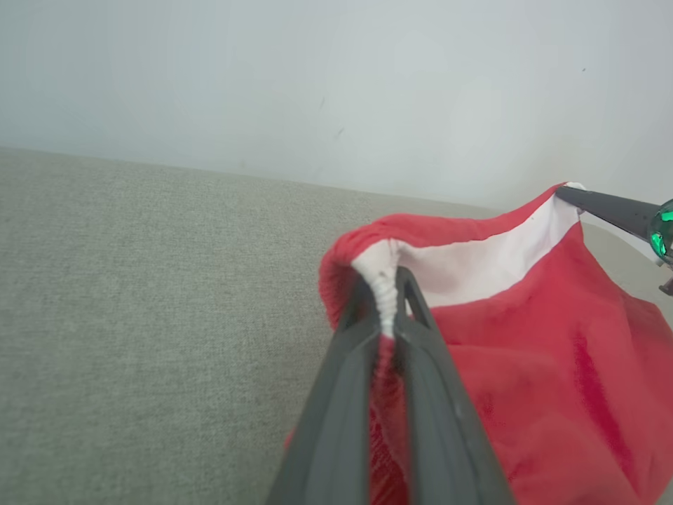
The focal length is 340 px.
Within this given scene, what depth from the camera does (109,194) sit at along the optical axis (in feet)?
0.75

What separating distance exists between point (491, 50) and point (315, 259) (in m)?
0.45

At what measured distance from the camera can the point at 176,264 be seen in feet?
0.63

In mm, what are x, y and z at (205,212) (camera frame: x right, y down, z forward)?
(-88, -27, 241)

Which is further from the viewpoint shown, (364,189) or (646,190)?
(646,190)

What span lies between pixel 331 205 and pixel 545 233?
7.40 inches

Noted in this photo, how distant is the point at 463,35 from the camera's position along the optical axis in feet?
1.48

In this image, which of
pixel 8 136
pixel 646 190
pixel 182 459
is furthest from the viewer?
pixel 646 190

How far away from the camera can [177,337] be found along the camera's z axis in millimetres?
156

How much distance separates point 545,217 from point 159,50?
16.58 inches

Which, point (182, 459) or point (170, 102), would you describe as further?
point (170, 102)

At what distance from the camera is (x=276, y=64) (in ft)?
1.36

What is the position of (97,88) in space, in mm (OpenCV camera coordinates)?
(-253, -174, 383)

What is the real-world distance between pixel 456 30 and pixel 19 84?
19.69 inches

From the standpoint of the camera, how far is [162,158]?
44.4 cm

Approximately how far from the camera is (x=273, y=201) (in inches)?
11.13

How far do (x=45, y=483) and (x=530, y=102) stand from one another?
2.226 feet

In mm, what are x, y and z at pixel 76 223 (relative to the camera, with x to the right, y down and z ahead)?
(-142, -16, 197)

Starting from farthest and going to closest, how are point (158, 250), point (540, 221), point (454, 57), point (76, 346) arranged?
point (454, 57)
point (540, 221)
point (158, 250)
point (76, 346)

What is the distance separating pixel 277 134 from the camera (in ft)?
1.52

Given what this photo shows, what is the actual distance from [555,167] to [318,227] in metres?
0.61

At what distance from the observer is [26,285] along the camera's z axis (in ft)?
0.51
